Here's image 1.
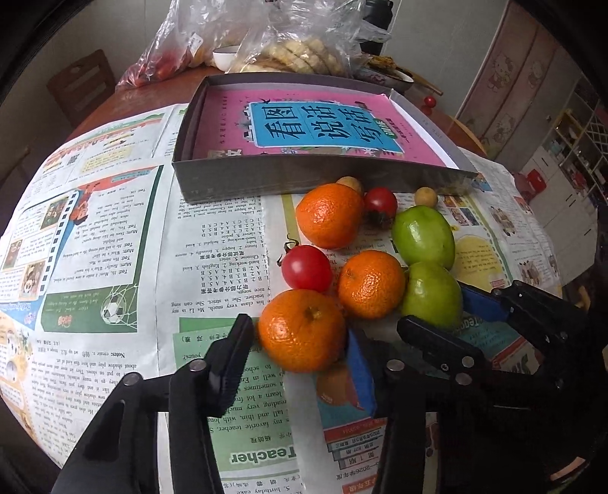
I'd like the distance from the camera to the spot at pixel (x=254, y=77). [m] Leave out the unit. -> 0.254
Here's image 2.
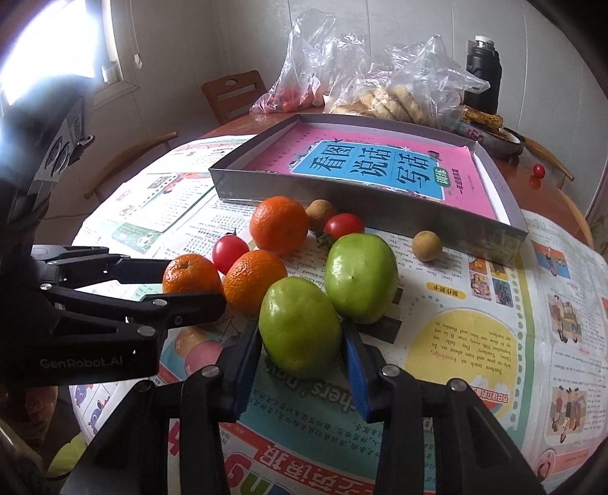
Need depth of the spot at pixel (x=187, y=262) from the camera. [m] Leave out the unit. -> 0.134
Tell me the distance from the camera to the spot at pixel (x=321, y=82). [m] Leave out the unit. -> 0.438
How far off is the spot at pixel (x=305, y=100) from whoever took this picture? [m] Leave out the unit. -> 0.498
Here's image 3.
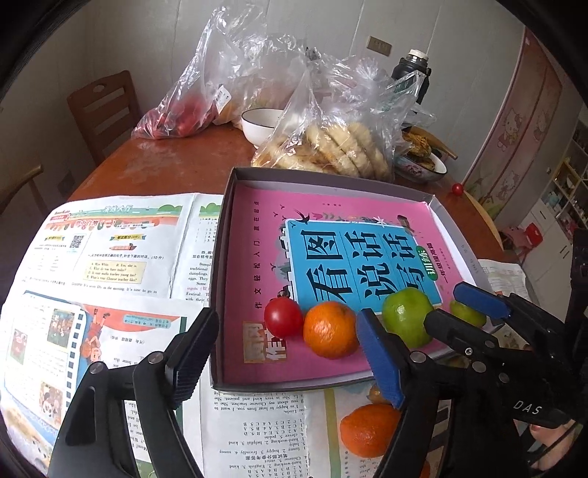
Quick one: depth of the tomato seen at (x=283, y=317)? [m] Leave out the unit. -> 0.147
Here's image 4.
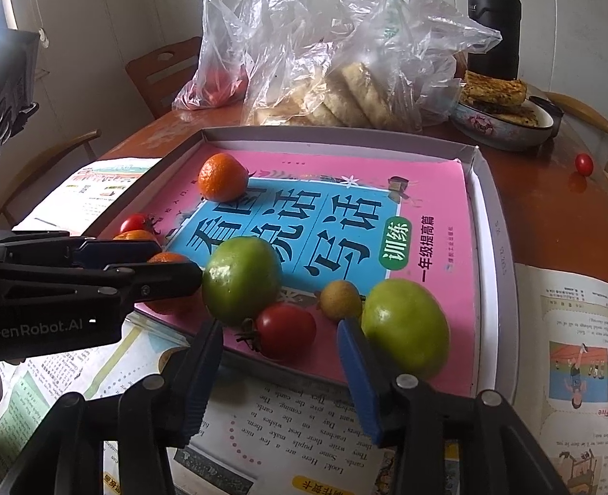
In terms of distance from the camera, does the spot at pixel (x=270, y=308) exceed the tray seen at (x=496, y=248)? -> No.
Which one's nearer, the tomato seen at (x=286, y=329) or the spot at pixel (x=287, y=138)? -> tomato seen at (x=286, y=329)
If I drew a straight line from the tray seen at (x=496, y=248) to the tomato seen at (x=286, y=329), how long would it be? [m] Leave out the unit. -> 0.141
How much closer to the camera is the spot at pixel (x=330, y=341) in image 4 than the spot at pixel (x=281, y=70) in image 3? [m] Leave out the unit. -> 0.148
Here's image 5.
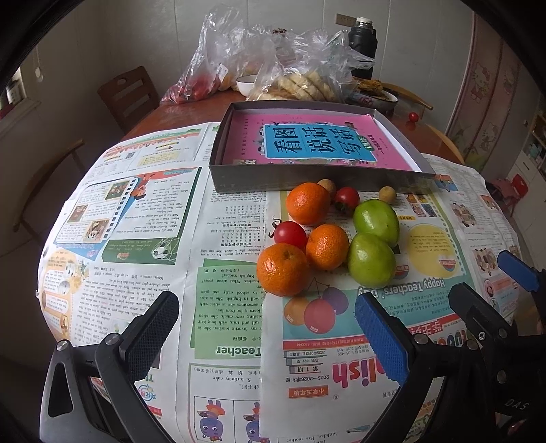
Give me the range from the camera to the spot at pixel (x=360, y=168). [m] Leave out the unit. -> 0.216
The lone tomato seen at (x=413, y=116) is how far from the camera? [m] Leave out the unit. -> 0.434
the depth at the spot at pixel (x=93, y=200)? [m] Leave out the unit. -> 0.251
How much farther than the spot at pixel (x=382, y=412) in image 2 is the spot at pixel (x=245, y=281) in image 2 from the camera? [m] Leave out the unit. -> 0.062
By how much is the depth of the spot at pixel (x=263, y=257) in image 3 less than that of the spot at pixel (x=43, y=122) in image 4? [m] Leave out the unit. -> 0.457
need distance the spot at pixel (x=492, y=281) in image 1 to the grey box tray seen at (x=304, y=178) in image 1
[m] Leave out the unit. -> 0.203
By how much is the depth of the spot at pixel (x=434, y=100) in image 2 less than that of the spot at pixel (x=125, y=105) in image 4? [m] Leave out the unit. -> 0.704
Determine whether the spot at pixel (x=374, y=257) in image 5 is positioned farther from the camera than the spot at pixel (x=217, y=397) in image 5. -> Yes.
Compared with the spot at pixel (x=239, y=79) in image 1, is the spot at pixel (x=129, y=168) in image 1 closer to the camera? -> Yes.
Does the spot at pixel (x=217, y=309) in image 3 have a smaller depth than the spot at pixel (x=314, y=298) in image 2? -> No.
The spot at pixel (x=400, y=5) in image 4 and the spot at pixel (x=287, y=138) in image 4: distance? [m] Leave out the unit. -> 0.193
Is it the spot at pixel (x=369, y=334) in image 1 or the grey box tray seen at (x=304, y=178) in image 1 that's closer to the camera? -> spot at pixel (x=369, y=334) in image 1
